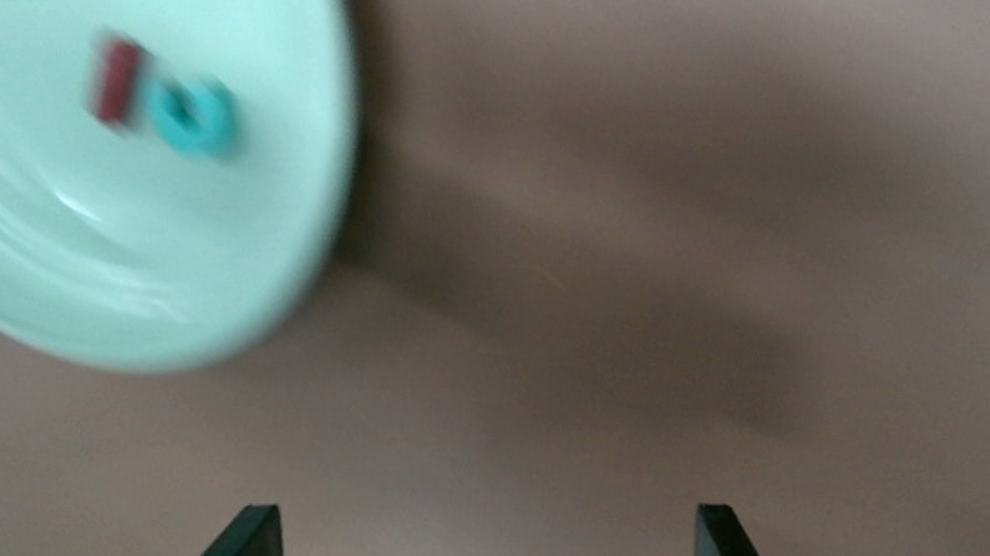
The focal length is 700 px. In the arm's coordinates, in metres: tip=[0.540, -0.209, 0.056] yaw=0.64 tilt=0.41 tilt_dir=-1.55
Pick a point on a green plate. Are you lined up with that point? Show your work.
Green plate: pixel (118, 251)
Spot straight below the gripper: (549, 375)
Error right in the image ≈ -0.143 m
Error up in the image ≈ 0.034 m
Image right, in the arm's axes = (cos(yaw), sin(yaw)) = (cos(0.64), sin(0.64)) = (0.802, 0.597)
Image up, in the arm's axes = (-sin(yaw), cos(yaw)) = (-0.597, 0.802)
Move = error right × image right + error up × image up = -0.143 × (0.802, 0.597) + 0.034 × (-0.597, 0.802) = (-0.135, -0.058) m
New position = tip + move = (0.540, -0.209) + (-0.135, -0.058) = (0.405, -0.267) m
Length of the move = √((-0.135)² + (-0.058)²) = 0.147 m
Lined up (within 0.02 m)? 0.147 ≥ 0.02, so no
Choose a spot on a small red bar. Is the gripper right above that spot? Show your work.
Small red bar: pixel (121, 53)
Spot straight below the gripper: (549, 375)
Error right in the image ≈ -0.124 m
Error up in the image ≈ 0.098 m
Image right, in the arm's axes = (cos(yaw), sin(yaw)) = (cos(0.64), sin(0.64)) = (0.802, 0.597)
Image up, in the arm's axes = (-sin(yaw), cos(yaw)) = (-0.597, 0.802)
Move = error right × image right + error up × image up = -0.124 × (0.802, 0.597) + 0.098 × (-0.597, 0.802) = (-0.158, 0.005) m
New position = tip + move = (0.540, -0.209) + (-0.158, 0.005) = (0.382, -0.204) m
Length of the move = √((-0.158)² + 0.005²) = 0.158 m
Lined up (within 0.02 m)? 0.158 ≥ 0.02, so no
